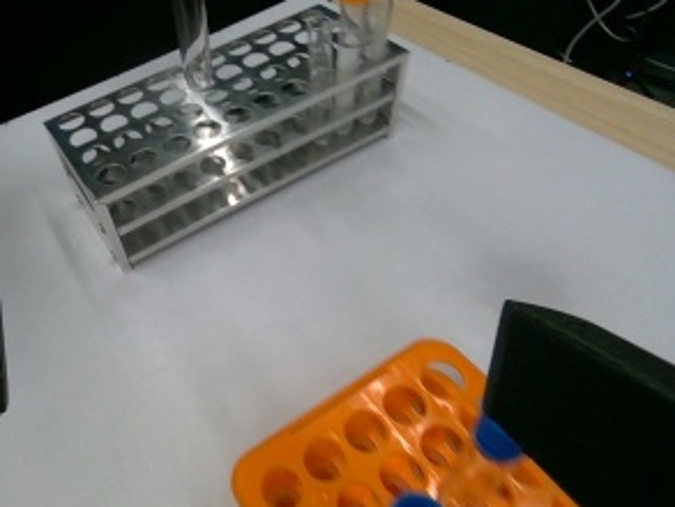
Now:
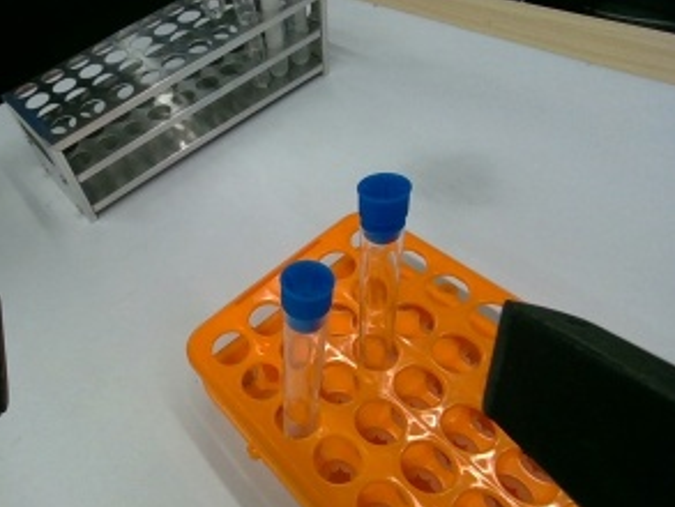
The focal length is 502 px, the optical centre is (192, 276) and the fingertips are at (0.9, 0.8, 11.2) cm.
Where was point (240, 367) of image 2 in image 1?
out of view
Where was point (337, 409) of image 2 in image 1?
out of view
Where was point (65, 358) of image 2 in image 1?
[86, 435]
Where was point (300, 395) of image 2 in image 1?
out of view
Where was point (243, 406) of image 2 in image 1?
out of view
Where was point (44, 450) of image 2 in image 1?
out of view
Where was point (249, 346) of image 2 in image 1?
[303, 491]
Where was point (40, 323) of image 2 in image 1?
[61, 386]
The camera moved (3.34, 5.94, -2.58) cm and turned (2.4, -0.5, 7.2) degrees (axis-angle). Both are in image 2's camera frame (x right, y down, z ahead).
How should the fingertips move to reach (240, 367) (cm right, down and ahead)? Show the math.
Same point in image 1: out of view, so can't triangulate
Depth by eye ≈ 22.2 cm
Right of the camera = (x − centre x) × depth / focal length = (240 − 192) × 22.2 / 502 = 2.1 cm
Down from the camera = (y − centre y) × depth / focal length = (367 − 276) × 22.2 / 502 = 4.0 cm
Offset = (right, down, depth) − fingertips = (2.1, 4.0, 22.2) − (0.9, 0.8, 11.2) = (1.2, 3.2, 11.0) cm
Would the fingertips close on that exact spot? no
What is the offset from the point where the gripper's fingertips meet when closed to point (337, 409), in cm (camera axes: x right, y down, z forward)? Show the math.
Same point in image 1: out of view, so can't triangulate
Depth by eye ≈ 20.0 cm
Right of the camera = (x − centre x) × depth / focal length = (337 − 192) × 20.0 / 502 = 5.8 cm
Down from the camera = (y − centre y) × depth / focal length = (409 − 276) × 20.0 / 502 = 5.3 cm
Offset = (right, down, depth) − fingertips = (5.8, 5.3, 20.0) − (0.9, 0.8, 11.2) = (4.9, 4.5, 8.8) cm
Would the fingertips close on that exact spot? no
